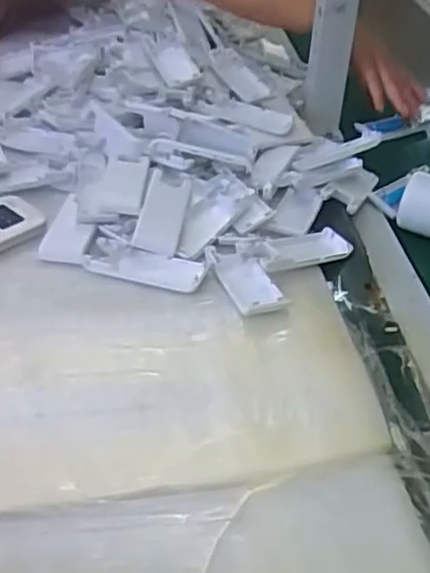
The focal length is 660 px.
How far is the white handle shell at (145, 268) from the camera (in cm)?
57.4
